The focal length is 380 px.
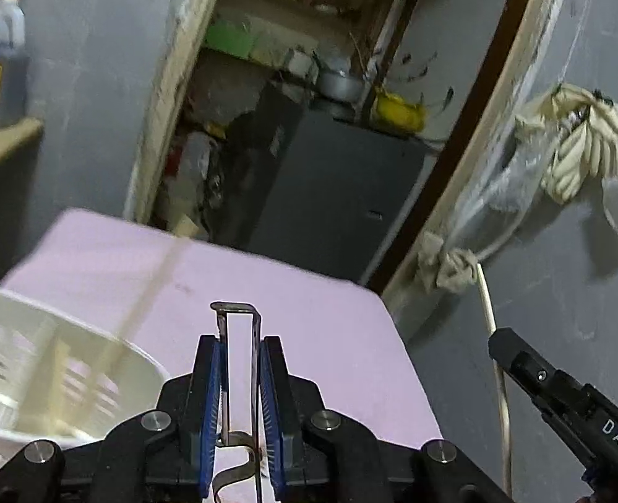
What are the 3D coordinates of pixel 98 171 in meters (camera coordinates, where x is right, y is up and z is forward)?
(-0.412, 0.161, 0.664)

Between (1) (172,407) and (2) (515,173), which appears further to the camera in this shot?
(2) (515,173)

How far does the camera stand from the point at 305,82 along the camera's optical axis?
70.23 inches

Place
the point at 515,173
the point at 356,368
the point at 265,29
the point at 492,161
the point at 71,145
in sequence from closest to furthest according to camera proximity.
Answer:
1. the point at 356,368
2. the point at 71,145
3. the point at 515,173
4. the point at 492,161
5. the point at 265,29

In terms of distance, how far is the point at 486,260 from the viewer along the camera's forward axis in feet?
2.999

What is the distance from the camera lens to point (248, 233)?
4.184ft

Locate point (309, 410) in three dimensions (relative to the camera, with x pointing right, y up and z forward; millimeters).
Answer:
(1, -37, 84)

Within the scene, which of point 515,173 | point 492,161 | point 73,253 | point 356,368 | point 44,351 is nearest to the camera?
point 44,351

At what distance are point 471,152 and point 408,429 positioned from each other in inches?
28.16

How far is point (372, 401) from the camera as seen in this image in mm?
389

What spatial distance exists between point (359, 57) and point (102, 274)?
182.6cm

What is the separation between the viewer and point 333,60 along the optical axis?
71.33 inches

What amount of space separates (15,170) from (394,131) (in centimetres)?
112.1

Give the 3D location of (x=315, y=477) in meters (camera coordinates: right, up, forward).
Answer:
(0.003, -0.044, 0.066)

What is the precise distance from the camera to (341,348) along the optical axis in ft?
1.433

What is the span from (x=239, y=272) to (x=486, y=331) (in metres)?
0.689

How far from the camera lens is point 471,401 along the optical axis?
83.1 cm

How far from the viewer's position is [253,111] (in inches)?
62.64

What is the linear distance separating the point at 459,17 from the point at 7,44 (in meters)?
1.460

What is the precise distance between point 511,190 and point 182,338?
72.0 cm

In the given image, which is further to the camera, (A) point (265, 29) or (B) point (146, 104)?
(A) point (265, 29)

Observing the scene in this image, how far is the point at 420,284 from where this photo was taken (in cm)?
91.8
